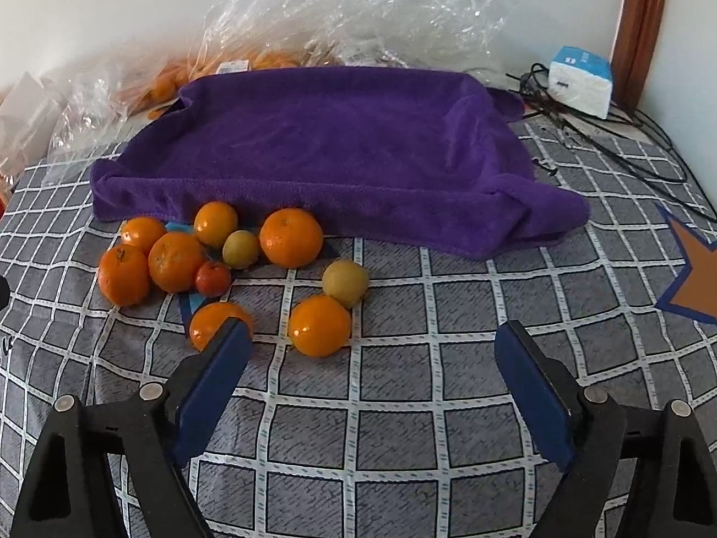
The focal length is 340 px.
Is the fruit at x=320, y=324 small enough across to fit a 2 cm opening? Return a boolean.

false

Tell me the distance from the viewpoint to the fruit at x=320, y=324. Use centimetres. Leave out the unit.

16.4

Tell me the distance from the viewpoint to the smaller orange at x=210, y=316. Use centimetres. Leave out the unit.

16.2

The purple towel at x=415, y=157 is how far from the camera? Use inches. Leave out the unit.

11.0

